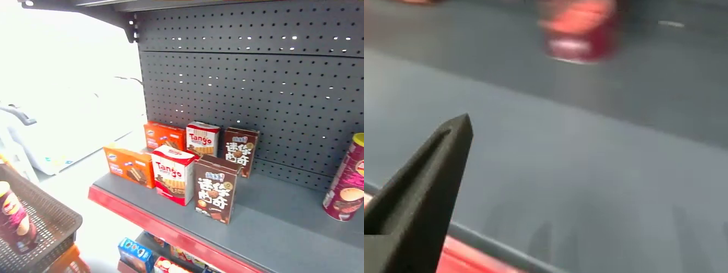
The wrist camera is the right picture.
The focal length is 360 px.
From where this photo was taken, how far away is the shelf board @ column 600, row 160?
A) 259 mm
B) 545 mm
A) 259 mm
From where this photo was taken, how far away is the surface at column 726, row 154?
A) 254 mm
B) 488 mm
A) 254 mm
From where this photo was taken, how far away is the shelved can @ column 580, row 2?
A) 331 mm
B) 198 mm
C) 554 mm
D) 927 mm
A) 331 mm
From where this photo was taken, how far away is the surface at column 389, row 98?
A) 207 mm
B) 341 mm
B) 341 mm
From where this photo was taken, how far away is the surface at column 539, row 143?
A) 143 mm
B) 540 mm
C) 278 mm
C) 278 mm
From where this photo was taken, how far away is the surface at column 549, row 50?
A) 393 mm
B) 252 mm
A) 393 mm
